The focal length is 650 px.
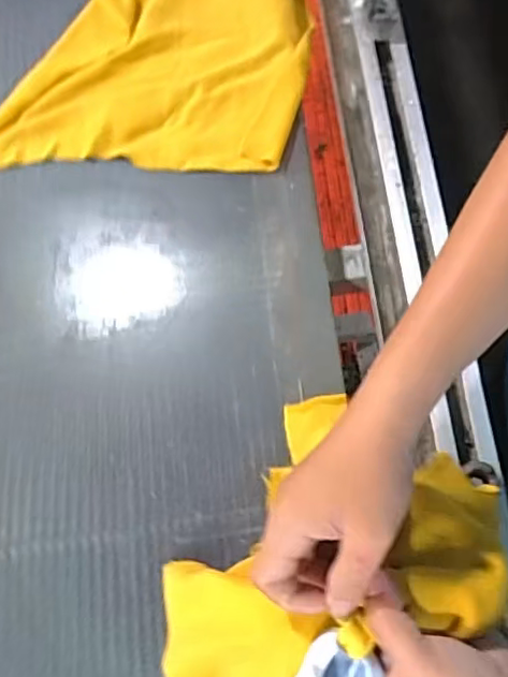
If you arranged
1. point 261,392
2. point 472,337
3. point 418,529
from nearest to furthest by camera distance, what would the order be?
point 472,337
point 418,529
point 261,392

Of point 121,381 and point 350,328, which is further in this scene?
point 350,328

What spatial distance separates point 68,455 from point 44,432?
0.031 metres

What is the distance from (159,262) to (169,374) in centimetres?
11.9

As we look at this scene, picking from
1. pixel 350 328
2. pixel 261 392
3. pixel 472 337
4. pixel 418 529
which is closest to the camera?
pixel 472 337

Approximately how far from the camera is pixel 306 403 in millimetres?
588

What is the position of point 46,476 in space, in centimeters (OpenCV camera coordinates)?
(-17.5, 12.5, 61.9)

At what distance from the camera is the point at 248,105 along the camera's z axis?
70.5 centimetres

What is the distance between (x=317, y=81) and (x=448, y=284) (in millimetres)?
823

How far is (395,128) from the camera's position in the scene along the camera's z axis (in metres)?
0.668

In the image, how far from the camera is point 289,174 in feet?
2.259

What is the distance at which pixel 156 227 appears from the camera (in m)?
0.690

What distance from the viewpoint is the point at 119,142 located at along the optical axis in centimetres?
72.8

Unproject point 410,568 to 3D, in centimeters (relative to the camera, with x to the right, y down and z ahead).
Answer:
(10.1, 14.5, 39.4)

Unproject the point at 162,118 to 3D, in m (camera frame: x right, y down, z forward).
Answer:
(-0.088, -0.233, 0.735)

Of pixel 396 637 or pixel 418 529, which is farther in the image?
pixel 418 529

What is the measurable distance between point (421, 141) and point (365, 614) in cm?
45.4

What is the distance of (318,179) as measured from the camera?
3.312 ft

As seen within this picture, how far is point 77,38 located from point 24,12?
0.343ft

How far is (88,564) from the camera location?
1.916 ft

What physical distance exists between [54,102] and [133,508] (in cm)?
43.6

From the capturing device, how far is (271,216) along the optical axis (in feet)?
2.216
